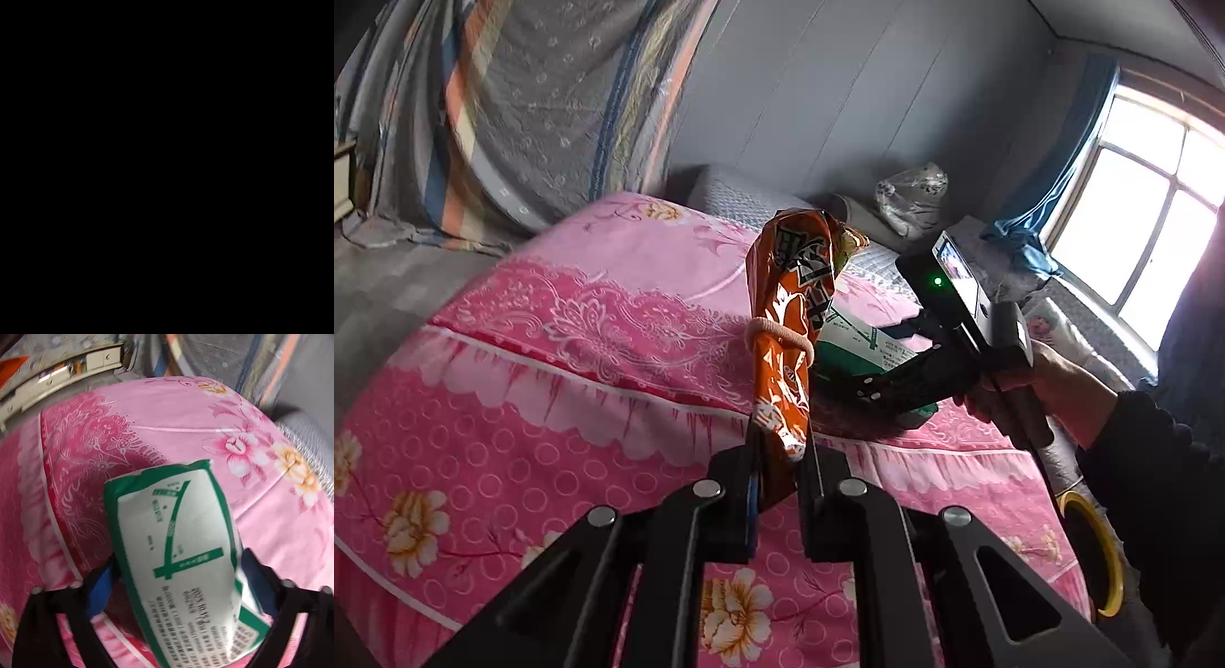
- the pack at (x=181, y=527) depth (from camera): 8.8 centimetres
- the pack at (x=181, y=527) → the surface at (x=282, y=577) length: 14.2 centimetres
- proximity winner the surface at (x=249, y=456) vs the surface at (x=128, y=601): the surface at (x=128, y=601)
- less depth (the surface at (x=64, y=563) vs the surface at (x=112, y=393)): the surface at (x=64, y=563)
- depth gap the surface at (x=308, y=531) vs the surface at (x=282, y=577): 2.8 centimetres
